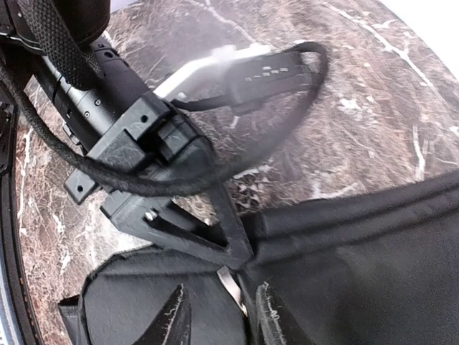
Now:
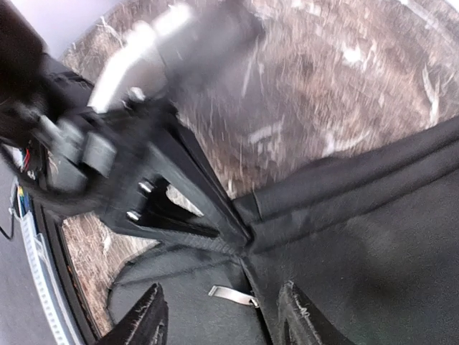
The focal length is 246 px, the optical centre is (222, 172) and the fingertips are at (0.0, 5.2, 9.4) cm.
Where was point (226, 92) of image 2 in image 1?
[216, 121]
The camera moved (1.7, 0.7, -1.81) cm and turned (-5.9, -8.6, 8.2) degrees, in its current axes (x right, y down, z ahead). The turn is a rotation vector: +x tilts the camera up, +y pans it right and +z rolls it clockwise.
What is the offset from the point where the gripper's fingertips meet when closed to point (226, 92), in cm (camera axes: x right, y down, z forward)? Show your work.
Match in image 1: (216, 121)
Lens distortion: too large to triangulate
Depth: about 27.7 cm
Right of the camera: about 0.5 cm
Down from the camera: about -9.4 cm
Offset = (right, down, depth) - fingertips = (0.5, -9.4, 27.7) - (0.0, 5.2, 9.4) = (0.5, -14.6, 18.3) cm
Between the fingers? no
